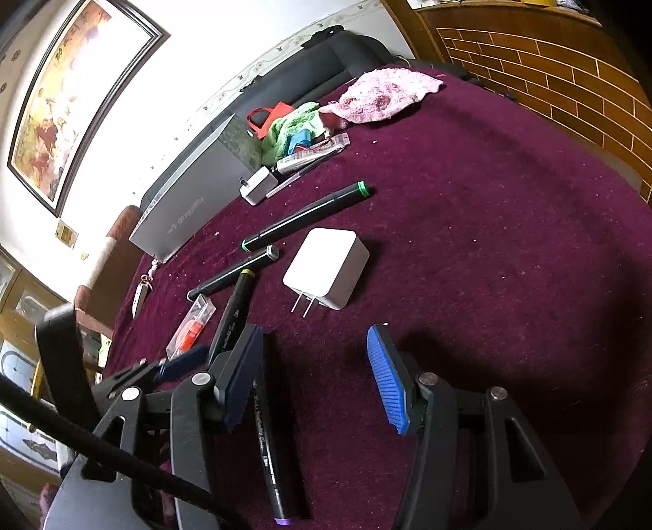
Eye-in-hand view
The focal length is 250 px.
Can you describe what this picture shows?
A tilted view of a table with a dark maroon cloth holding markers, a plug-in adapter, a grey box and some small cloths, with black gripper jaws in the foreground and a framed picture on the wall behind.

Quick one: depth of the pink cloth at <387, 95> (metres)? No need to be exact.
Approx. 0.24 m

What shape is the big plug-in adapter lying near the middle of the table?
A square with rounded corners

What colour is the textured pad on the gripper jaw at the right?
The pad is blue.

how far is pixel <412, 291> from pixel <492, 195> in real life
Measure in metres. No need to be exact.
Approx. 0.09 m

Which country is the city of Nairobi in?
Nairobi is in Kenya.

